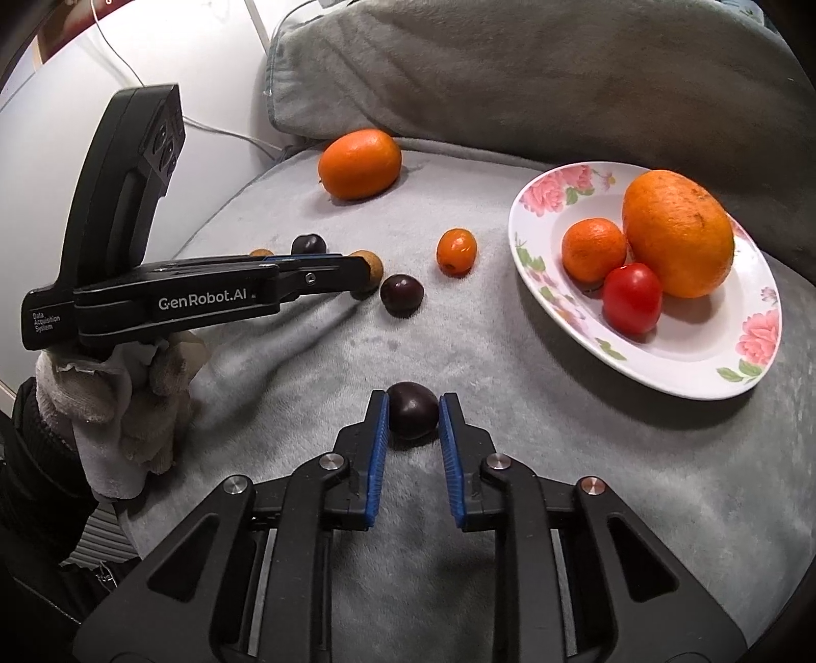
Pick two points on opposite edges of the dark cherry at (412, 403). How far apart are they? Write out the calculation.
Physical size ≈ 2.4 cm
Edge pixels: (411, 382), (415, 439)
Apparent size = √((415 - 411)² + (439 - 382)²) = 57 px
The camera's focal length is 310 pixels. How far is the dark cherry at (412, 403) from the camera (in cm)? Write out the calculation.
Distance = focal length · physical size / apparent size = 310 · 2.4 / 57 = 13.1 cm
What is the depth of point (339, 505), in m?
0.06
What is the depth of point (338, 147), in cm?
23.8
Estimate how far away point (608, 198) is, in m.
0.17
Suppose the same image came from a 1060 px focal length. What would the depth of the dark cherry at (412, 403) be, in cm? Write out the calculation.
Distance = focal length · physical size / apparent size = 1060 · 2.4 / 57 = 44.6 cm
